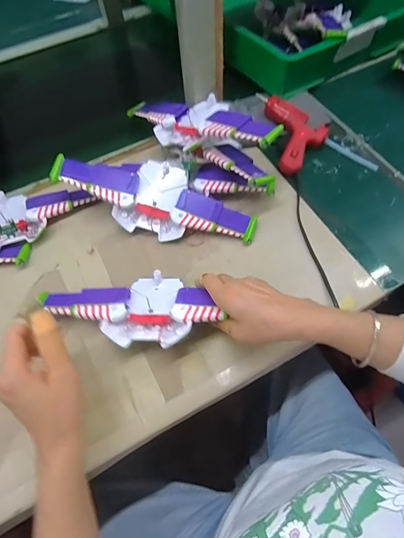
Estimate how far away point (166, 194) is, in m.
0.464
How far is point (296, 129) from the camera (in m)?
0.538
